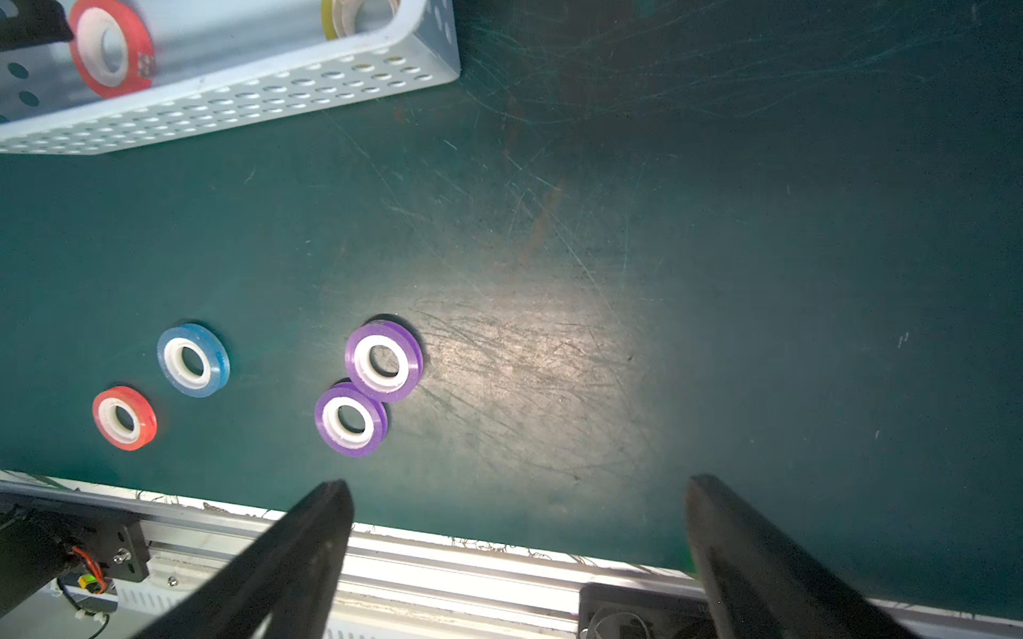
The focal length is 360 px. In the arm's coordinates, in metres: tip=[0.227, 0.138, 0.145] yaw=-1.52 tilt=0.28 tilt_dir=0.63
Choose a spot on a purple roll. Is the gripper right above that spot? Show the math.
Purple roll: pixel (385, 334)
Spot straight below the gripper: (545, 340)
Gap right in the image ≈ -0.105 m
Gap up in the image ≈ -0.001 m
Image right, in the arm's axes = (cos(yaw), sin(yaw)) = (cos(-1.52), sin(-1.52)) = (0.051, -0.999)
Image up, in the arm's axes = (-sin(yaw), cos(yaw)) = (0.999, 0.051)
Move = gap right × image right + gap up × image up = -0.105 × (0.051, -0.999) + (-0.001) × (0.999, 0.051) = (-0.006, 0.105) m
Target = tip + move = (0.227, 0.138) + (-0.006, 0.105) = (0.221, 0.243) m
Length of the move = √((-0.006)² + 0.105²) = 0.105 m
Lined up (within 0.02 m)? 0.105 ≥ 0.02, so no
